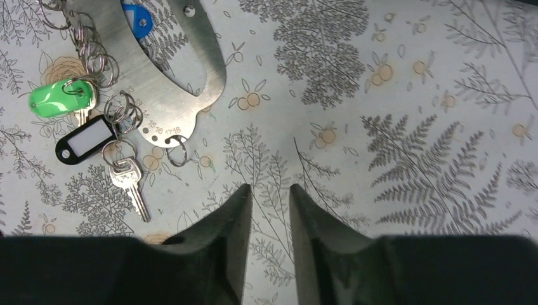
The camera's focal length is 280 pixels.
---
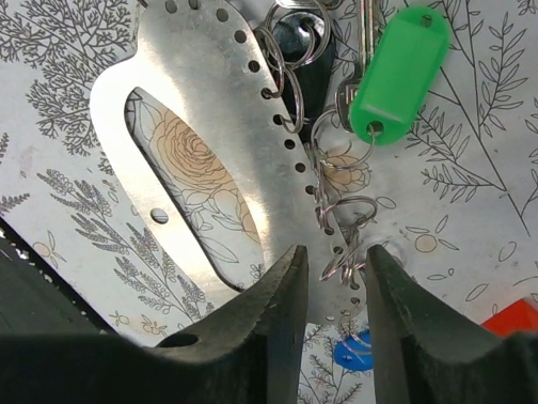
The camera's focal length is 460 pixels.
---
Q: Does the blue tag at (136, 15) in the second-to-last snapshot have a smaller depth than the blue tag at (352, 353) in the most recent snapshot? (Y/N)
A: Y.
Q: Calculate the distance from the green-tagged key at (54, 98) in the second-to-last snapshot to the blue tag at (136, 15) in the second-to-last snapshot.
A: 8.4 centimeters.
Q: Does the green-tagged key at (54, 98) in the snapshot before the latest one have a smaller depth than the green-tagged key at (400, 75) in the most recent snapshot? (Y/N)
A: N.
